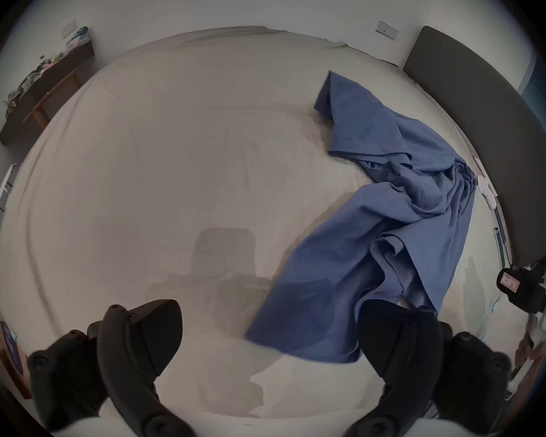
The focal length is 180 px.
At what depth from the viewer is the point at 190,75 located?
317 mm

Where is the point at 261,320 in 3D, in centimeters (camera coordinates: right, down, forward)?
(-0.8, 7.6, 11.7)

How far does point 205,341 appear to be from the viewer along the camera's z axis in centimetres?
10.1

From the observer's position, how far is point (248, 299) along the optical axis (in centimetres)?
12.2

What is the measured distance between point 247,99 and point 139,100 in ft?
0.825

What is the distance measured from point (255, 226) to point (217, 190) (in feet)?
0.176

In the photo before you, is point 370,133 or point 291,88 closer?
point 370,133

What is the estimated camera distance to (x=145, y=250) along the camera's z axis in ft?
0.406

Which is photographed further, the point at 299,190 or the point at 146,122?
the point at 146,122

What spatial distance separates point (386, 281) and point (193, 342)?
0.527 feet

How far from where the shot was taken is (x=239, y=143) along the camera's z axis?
0.201m

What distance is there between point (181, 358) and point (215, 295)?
0.059 meters

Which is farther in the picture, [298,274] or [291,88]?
[291,88]

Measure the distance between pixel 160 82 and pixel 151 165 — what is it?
351mm

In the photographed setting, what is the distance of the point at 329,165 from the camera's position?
20.3 centimetres

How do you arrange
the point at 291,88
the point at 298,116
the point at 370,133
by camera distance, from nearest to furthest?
the point at 370,133 → the point at 298,116 → the point at 291,88

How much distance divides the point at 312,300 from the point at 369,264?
6.5 cm

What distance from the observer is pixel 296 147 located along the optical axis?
21.0cm

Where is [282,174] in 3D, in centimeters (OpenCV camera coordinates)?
(1.0, -4.8, 18.5)

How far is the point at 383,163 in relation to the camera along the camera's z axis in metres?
0.202

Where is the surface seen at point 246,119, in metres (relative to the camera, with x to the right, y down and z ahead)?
(-0.038, -0.146, 0.229)

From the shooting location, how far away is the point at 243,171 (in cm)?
18.0

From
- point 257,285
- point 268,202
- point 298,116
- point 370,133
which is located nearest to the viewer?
point 257,285
